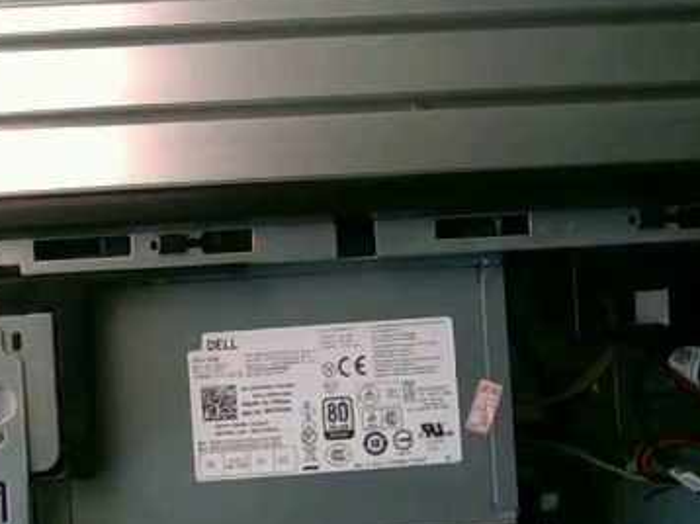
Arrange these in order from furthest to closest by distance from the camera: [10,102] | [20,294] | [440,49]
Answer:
[440,49], [10,102], [20,294]

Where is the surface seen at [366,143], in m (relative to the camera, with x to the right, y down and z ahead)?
(0.007, -0.059, 0.395)

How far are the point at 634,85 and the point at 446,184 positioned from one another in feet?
0.783

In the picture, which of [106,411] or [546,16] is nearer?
[106,411]

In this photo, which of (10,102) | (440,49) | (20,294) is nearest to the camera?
(20,294)

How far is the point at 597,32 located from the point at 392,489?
0.289 meters

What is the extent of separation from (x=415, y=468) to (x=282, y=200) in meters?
0.086

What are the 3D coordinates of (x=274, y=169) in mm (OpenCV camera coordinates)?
(-38, -46, 387)

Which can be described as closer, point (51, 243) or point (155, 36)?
point (51, 243)

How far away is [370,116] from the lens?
397 mm

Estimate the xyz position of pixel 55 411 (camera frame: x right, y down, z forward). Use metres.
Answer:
(-0.079, 0.040, 0.200)

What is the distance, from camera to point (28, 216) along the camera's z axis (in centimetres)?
20.2

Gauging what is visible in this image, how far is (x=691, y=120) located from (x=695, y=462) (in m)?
0.182

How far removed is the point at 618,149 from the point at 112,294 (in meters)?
0.289

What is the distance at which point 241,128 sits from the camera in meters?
0.387

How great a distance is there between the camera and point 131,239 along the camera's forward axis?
0.688 feet

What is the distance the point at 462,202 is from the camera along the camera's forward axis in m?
0.222

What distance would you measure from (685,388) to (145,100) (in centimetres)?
27.6

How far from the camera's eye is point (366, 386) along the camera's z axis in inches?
8.86

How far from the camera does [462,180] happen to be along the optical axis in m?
0.223

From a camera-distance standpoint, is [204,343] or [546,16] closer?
[204,343]

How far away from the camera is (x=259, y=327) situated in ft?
0.727

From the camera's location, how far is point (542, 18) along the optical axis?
0.415 meters
